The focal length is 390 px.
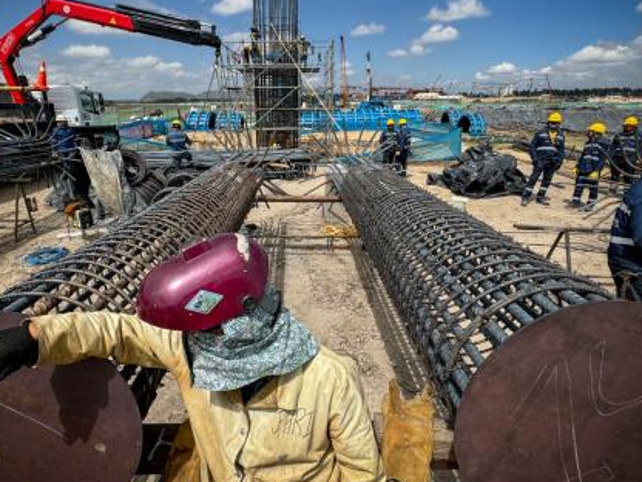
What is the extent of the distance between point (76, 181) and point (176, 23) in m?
4.93

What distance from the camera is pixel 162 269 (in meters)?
1.19

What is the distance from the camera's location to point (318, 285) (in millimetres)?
5904

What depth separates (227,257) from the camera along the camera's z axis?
3.78ft

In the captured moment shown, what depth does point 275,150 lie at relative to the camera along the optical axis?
11161 millimetres

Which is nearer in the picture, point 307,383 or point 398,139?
point 307,383

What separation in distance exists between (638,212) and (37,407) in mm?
4391

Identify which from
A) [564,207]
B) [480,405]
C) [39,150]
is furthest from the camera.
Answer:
[564,207]

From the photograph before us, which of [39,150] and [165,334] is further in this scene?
[39,150]

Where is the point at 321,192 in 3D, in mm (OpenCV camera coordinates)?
(-7, -1474, 11504)

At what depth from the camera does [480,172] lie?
1134cm

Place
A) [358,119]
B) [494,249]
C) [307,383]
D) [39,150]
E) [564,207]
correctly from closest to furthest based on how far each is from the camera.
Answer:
[307,383], [494,249], [39,150], [564,207], [358,119]

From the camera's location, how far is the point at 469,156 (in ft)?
41.7

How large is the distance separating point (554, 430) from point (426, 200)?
8.05 ft

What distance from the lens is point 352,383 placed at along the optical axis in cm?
143

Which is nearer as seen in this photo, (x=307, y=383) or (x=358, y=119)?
(x=307, y=383)

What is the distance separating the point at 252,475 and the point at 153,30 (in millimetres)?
11278

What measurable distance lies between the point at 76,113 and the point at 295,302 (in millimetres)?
13515

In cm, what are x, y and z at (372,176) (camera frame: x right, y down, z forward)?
(66, -86, 514)

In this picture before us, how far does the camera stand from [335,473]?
5.11ft

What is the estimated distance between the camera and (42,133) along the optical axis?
32.6ft

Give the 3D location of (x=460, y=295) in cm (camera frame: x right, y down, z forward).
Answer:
(75, 29, 223)

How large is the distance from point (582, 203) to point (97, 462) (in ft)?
39.2
